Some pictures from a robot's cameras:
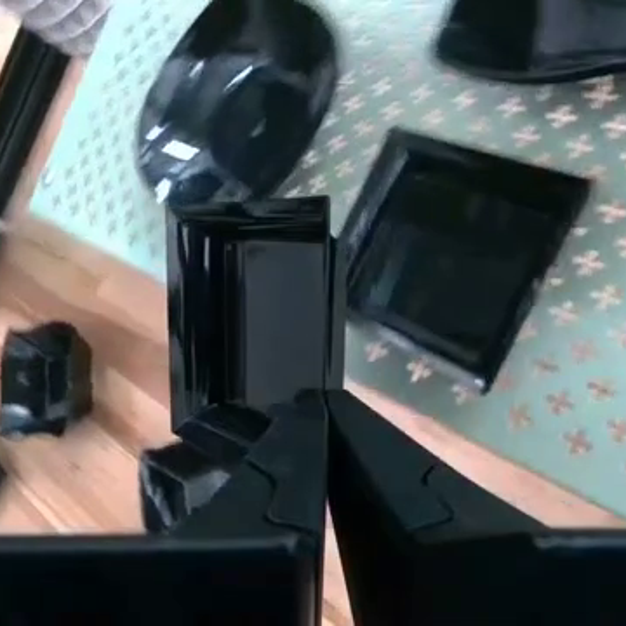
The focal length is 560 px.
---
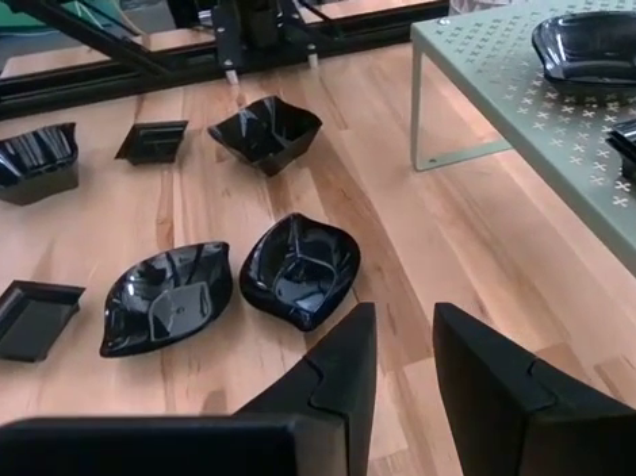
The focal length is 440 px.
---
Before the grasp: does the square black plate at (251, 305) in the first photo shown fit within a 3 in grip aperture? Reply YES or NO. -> YES
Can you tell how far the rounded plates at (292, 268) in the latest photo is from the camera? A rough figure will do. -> About 13 in.
